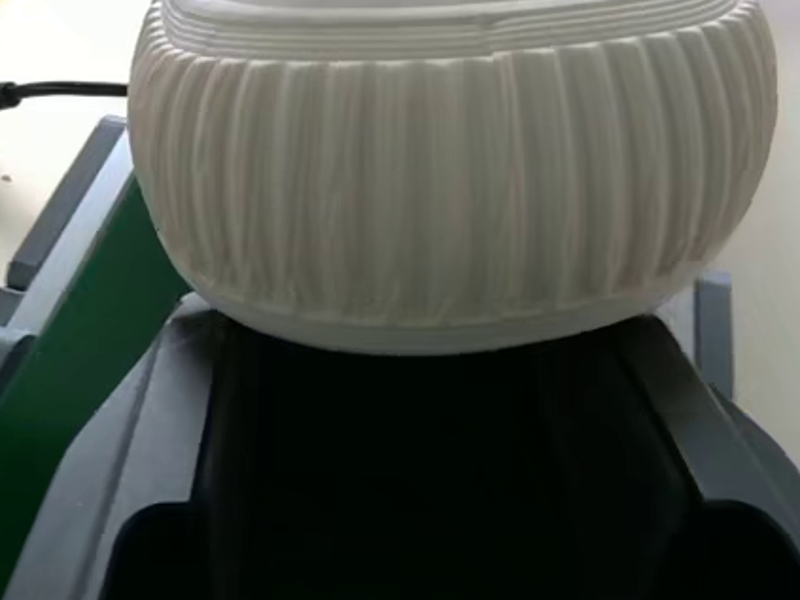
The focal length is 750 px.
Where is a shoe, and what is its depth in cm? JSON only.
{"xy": [454, 91], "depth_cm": 5.9}
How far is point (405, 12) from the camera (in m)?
0.06
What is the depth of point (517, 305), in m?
0.06
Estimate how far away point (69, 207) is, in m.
0.12
